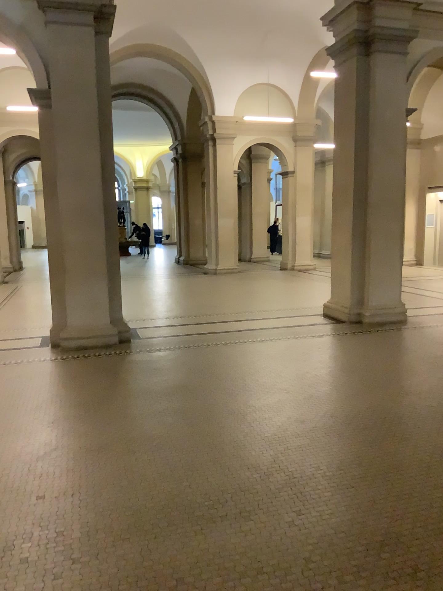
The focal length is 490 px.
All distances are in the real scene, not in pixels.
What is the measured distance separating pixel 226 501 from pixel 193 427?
103 cm

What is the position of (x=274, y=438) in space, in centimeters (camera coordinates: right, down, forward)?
(38, 106, 348)

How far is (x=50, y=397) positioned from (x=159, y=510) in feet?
7.02

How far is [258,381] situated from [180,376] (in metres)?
0.79

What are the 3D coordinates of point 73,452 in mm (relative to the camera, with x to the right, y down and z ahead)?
(-998, 1112, 3332)

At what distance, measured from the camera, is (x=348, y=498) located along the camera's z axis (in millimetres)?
2709

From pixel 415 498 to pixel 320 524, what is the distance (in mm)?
602

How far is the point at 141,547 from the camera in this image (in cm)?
234

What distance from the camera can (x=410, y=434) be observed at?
3494 millimetres

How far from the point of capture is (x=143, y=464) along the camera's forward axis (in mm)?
3154

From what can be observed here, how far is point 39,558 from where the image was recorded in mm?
2273

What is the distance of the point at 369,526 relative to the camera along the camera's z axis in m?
2.47

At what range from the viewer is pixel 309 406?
13.3 feet

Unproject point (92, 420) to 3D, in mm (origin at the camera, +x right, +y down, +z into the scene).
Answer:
(-1014, 1037, 3873)

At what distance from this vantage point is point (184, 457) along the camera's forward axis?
10.6 feet

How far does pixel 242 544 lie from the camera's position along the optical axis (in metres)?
2.34
